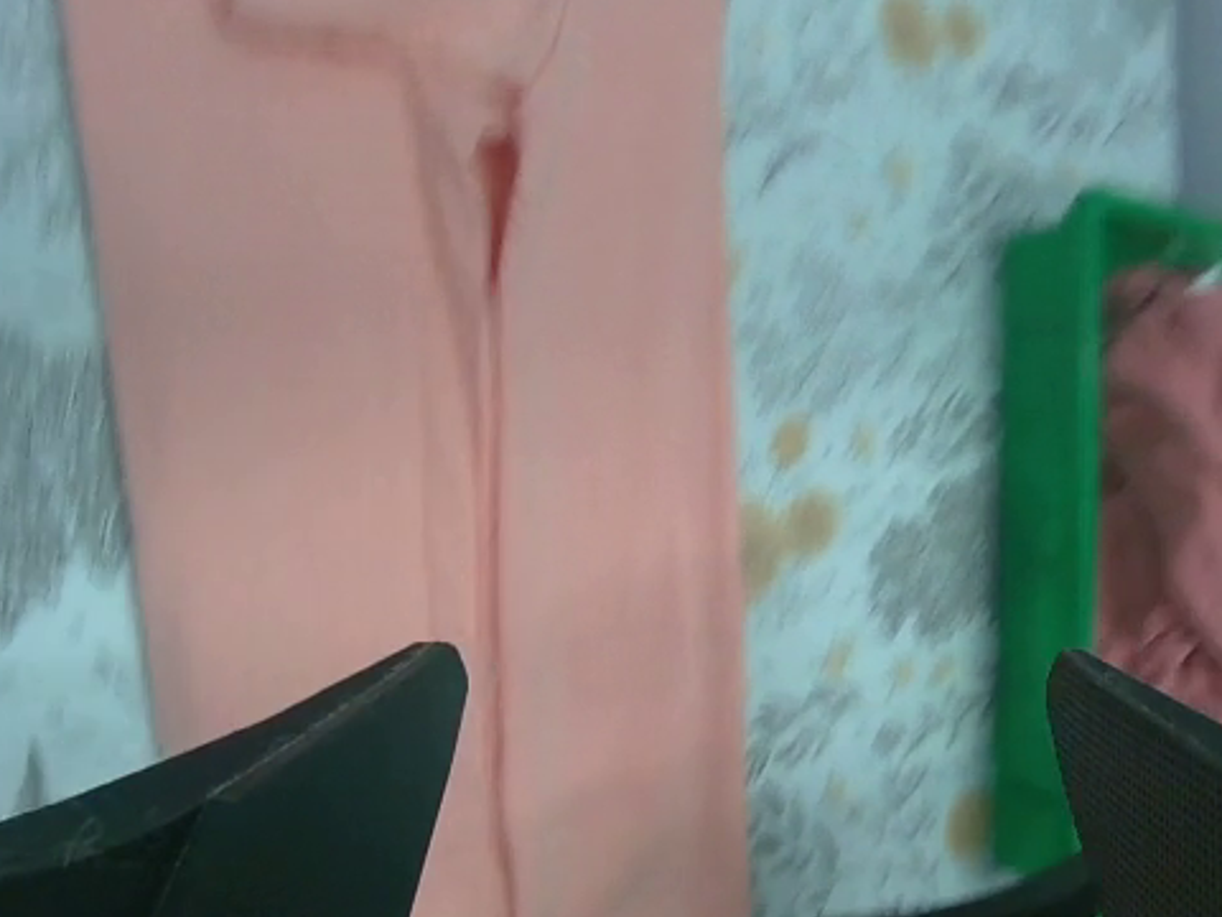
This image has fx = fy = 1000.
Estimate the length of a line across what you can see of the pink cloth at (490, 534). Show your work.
True size ≈ 22.0 cm
Edge pixels: (137, 546), (738, 526)
Size in the image = √((738 − 137)² + (546 − 526)²) = 601 px
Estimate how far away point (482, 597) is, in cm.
35.8
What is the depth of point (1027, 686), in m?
0.527
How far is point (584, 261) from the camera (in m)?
0.375
